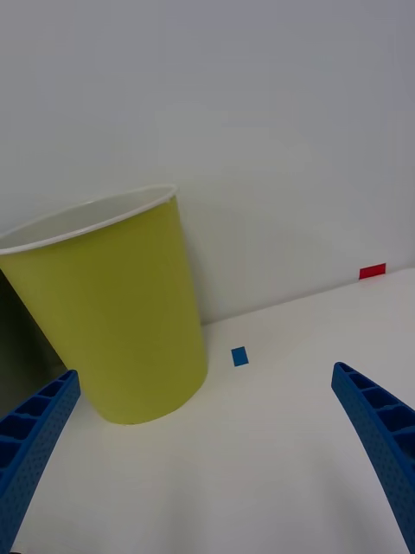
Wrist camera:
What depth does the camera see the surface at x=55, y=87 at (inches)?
The surface at x=55, y=87 sits about 15.2 inches away.
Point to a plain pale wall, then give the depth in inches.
x=259, y=104, 16.7 inches
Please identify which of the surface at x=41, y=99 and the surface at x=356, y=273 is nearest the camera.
The surface at x=41, y=99 sits closer.
